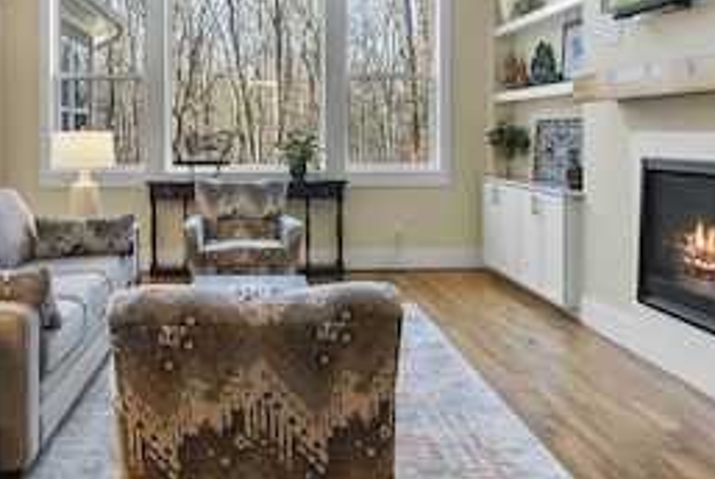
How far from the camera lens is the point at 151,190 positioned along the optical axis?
6739mm

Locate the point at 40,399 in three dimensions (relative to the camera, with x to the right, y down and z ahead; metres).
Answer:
(-1.13, 0.56, 3.05)

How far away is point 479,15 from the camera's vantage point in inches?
281

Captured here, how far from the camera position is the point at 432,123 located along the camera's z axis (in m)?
7.32

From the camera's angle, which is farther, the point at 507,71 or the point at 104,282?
the point at 507,71

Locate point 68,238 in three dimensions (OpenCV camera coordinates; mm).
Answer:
(-1639, -11, 4726)

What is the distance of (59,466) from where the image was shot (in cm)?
310

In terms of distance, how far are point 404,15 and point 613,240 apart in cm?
304

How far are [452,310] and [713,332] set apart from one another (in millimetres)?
1956

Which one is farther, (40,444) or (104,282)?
(104,282)

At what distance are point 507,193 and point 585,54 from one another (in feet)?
4.90

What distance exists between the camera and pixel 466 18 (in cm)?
711

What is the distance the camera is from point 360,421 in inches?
83.2

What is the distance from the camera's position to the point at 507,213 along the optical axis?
652 cm

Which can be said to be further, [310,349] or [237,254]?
[237,254]

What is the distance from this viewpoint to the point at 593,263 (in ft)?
17.5

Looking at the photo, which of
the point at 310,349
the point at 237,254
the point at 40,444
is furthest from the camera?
the point at 237,254

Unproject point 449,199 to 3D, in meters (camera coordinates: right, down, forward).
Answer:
(0.75, -0.37, 7.33)

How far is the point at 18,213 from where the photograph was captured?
15.1ft

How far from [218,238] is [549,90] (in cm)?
250

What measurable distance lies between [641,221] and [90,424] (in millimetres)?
2903

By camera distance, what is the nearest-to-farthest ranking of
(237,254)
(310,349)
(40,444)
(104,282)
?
(310,349), (40,444), (104,282), (237,254)

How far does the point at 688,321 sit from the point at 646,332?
41 centimetres
